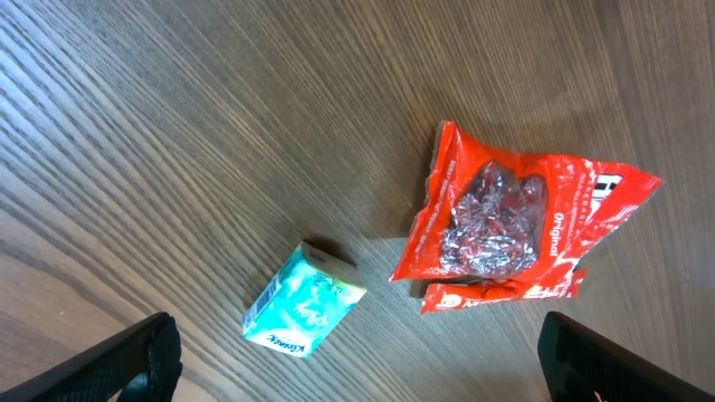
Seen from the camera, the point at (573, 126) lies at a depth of 25 cm.
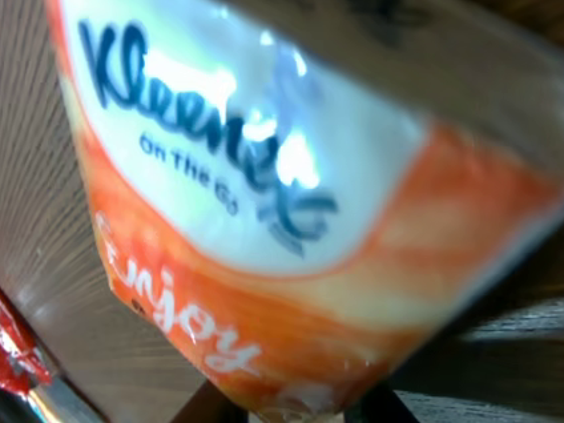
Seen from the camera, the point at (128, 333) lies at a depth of 19 cm.
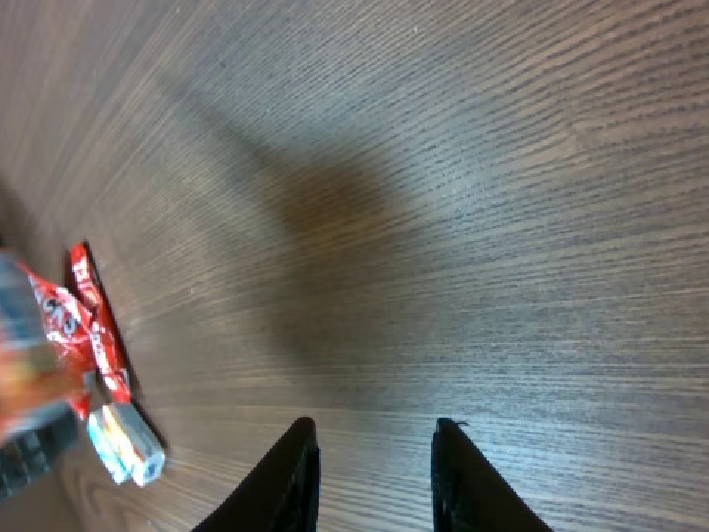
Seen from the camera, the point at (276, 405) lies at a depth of 30 cm.
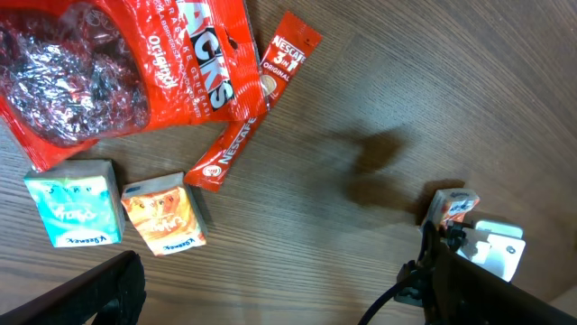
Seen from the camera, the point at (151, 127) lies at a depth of 19 cm.
